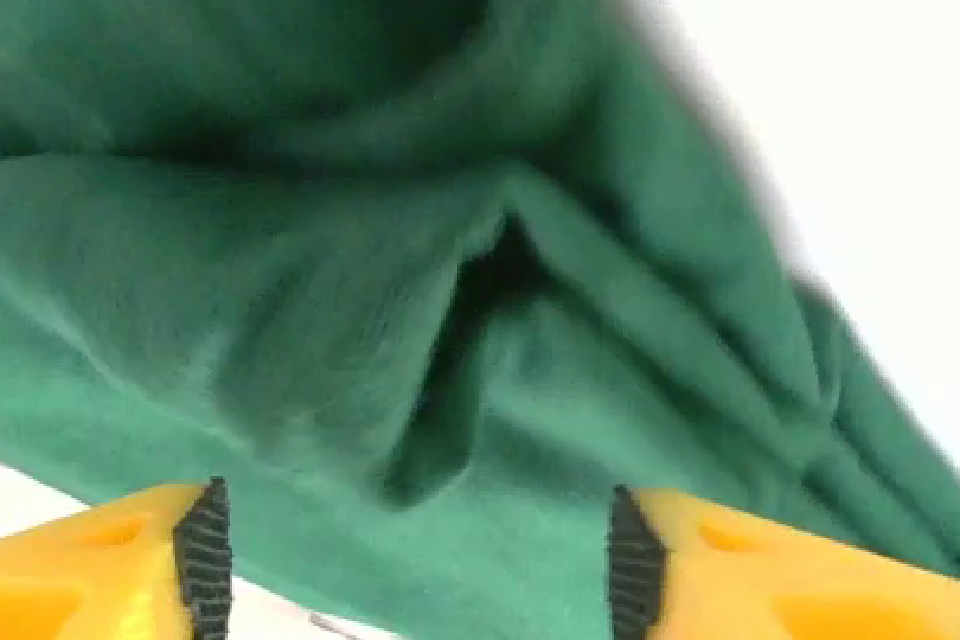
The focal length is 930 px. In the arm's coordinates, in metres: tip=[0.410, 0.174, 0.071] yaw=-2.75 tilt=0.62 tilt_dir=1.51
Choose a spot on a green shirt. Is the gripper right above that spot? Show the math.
Green shirt: at (295, 242)
Where the gripper would land: (497, 278)
Error right in the picture ≈ -0.024 m
Error up in the picture ≈ 0.001 m
Picture right, in the arm's axes = (cos(yaw), sin(yaw)) = (cos(-2.75), sin(-2.75)) = (-0.924, -0.382)
Picture up, in the arm's axes = (-sin(yaw), cos(yaw)) = (0.382, -0.924)
Move = error right × picture right + error up × picture up = -0.024 × (-0.924, -0.382) + 0.001 × (0.382, -0.924) = (0.023, 0.008) m
Target = tip + move = (0.410, 0.174) + (0.023, 0.008) = (0.433, 0.182) m
Distance to move = √(0.023² + 0.008²) = 0.024 m
Lined up (within 0.02 m)? 0.024 ≥ 0.02, so no
